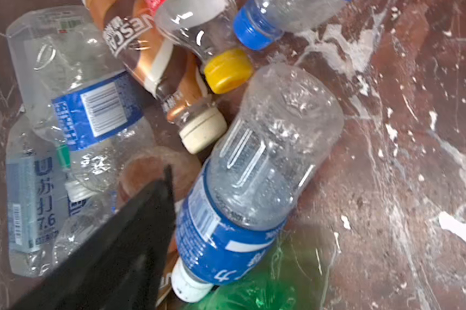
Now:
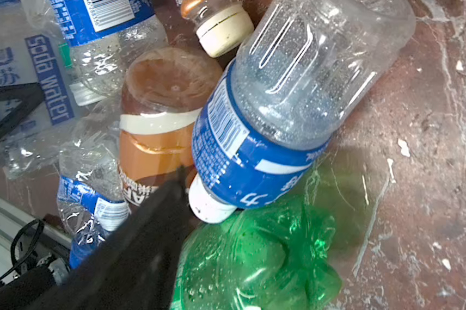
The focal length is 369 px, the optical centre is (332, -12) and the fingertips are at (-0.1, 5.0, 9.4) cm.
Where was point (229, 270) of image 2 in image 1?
out of view
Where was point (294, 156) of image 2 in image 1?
[257, 236]
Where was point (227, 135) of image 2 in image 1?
[204, 222]
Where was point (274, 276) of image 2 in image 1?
out of view
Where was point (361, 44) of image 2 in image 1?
[301, 144]
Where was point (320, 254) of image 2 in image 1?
out of view
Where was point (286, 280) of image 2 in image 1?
out of view
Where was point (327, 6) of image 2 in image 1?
[275, 119]
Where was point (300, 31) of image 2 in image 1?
[256, 138]
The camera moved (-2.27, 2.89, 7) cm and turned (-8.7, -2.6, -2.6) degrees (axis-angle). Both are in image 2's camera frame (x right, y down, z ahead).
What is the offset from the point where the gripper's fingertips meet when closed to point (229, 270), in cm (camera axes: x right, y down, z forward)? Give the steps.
Match in image 1: out of view, so can't triangulate
Depth ≈ 17.8 cm
Right of the camera ≈ -5.0 cm
Down from the camera ≈ 12.8 cm
From the fingertips = (right, down, depth) - fingertips = (-5.0, 12.8, 17.8) - (-0.1, 5.0, 9.4) = (-4.9, 7.8, 8.4) cm
Is that point where the fingertips would close? no
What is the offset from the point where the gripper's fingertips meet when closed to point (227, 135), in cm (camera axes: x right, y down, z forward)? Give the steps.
Match in image 1: (204, 222)
Lens distortion: small
Corrected for the turn = (204, 222) rotated by (8.7, 2.6, 2.6) degrees = (223, 142)
Disparity in y = 142 - 135 = 7 px, too small to triangulate
Depth ≈ 16.8 cm
Right of the camera ≈ -4.8 cm
Down from the camera ≈ 6.3 cm
From the fingertips = (right, down, depth) - fingertips = (-4.8, 6.3, 16.8) - (-0.1, 5.0, 9.4) = (-4.7, 1.3, 7.4) cm
Is that point where the fingertips would close? no
